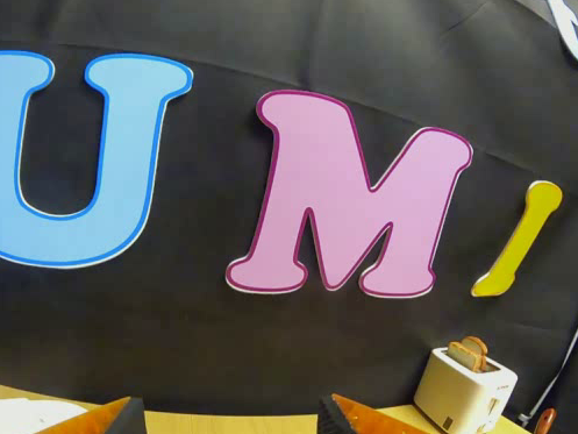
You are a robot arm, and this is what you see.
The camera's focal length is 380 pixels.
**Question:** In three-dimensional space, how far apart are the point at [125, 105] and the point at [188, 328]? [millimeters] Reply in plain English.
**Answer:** The distance of the point at [125, 105] from the point at [188, 328] is about 355 mm.

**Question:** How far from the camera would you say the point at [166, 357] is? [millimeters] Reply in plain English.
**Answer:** Measured from the camera, the point at [166, 357] is 505 mm away.

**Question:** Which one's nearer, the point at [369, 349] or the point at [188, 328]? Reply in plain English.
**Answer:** Out of the point at [369, 349] and the point at [188, 328], closest to the camera is the point at [188, 328].

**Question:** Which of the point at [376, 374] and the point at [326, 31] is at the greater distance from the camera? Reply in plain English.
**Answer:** As for the point at [376, 374] and the point at [326, 31], the farther away is the point at [376, 374].

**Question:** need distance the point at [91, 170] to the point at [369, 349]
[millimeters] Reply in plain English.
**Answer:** The point at [369, 349] lies at a distance from the point at [91, 170] of about 541 mm.

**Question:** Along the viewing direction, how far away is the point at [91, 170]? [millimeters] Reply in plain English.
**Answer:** The camera is separated from the point at [91, 170] by 396 mm.

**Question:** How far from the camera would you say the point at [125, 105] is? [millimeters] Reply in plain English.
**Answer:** The point at [125, 105] sits 390 mm from the camera.

